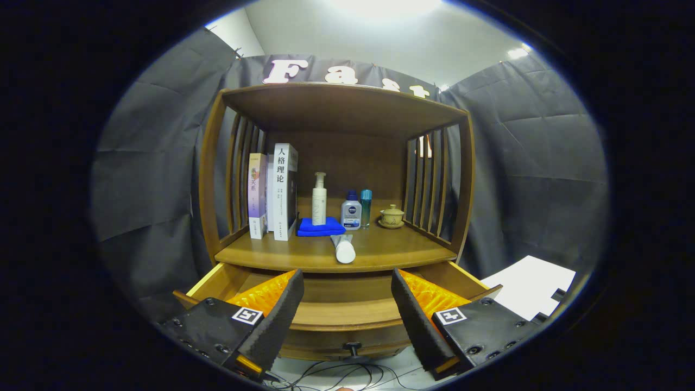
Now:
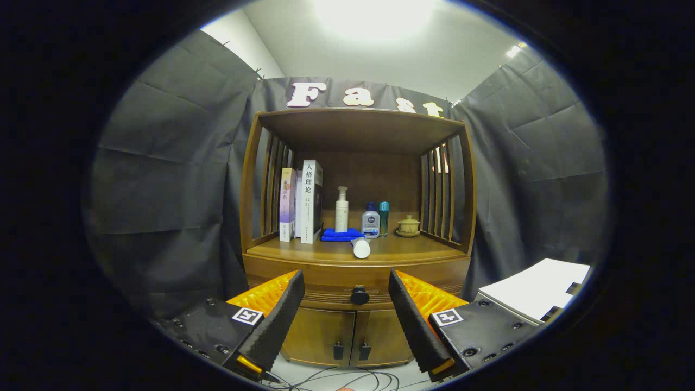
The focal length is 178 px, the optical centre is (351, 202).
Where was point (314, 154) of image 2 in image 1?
[289, 135]
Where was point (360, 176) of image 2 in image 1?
[340, 161]
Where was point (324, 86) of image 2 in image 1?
[306, 63]
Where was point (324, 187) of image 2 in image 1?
[299, 172]
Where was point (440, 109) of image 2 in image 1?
[426, 93]
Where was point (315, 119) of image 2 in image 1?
[291, 95]
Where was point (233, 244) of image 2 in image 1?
[203, 237]
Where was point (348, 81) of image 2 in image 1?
[333, 59]
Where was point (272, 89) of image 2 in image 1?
[250, 67]
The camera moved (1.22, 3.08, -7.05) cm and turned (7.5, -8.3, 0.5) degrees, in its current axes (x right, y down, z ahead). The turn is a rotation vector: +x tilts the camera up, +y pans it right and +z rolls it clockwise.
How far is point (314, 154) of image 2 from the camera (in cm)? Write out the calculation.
In image 1: (289, 135)
Lens distortion: too large to triangulate
Depth by eye ≈ 71.7 cm
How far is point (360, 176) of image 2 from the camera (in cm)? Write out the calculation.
In image 1: (340, 161)
Lens distortion: too large to triangulate
Depth by eye ≈ 72.2 cm
